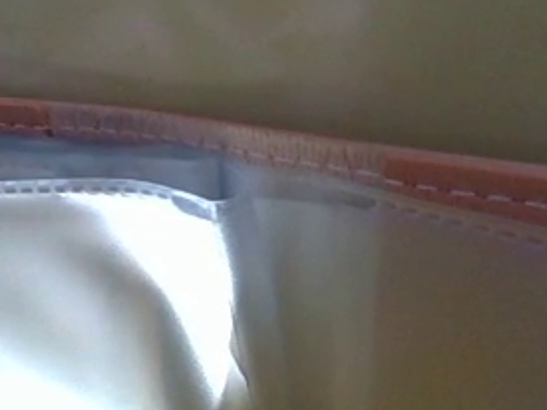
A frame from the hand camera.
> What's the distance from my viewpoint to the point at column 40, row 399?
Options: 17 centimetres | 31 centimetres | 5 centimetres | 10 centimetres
10 centimetres
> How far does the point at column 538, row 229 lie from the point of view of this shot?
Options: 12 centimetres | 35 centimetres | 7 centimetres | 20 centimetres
7 centimetres
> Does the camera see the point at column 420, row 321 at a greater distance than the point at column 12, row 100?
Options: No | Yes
No
